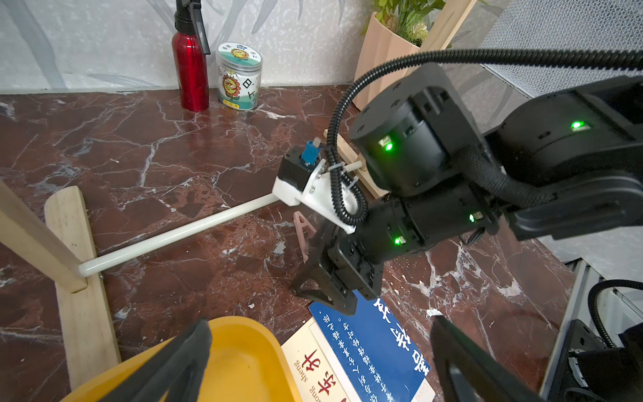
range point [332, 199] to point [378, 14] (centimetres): 54
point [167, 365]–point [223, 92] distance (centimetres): 47
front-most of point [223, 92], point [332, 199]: point [332, 199]
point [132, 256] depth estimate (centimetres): 24
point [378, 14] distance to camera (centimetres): 53
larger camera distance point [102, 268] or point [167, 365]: point [102, 268]
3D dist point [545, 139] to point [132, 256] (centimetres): 36
